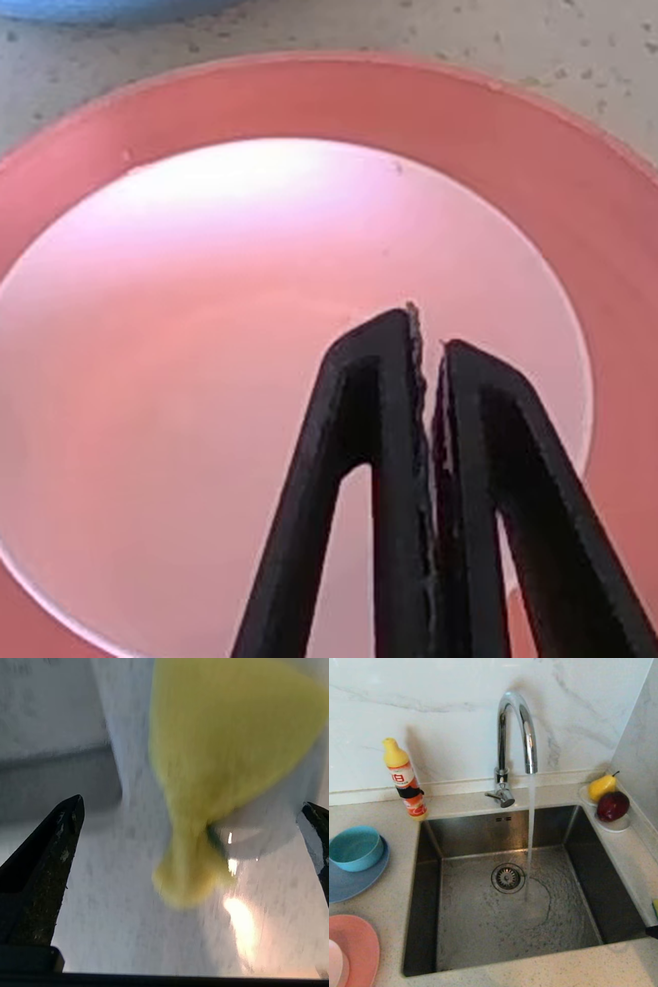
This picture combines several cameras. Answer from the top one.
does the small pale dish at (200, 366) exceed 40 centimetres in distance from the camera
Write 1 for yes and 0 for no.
0
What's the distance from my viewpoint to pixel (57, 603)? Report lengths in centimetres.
21.3 centimetres.
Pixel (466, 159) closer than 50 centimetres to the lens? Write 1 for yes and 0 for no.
1
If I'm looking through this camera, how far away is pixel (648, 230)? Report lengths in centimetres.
28.4 centimetres.
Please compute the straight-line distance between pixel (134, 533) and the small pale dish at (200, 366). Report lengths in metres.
0.037 metres.
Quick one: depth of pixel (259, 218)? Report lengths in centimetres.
25.8 centimetres.
